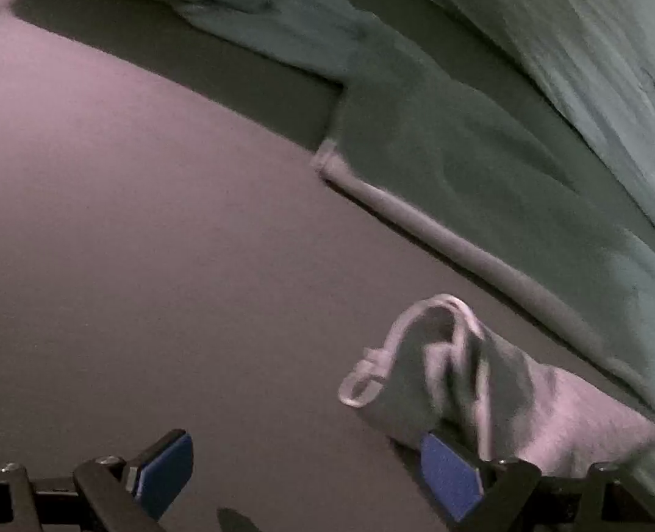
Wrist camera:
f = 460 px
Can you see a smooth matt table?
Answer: yes
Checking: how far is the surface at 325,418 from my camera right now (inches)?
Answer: 8.6 inches
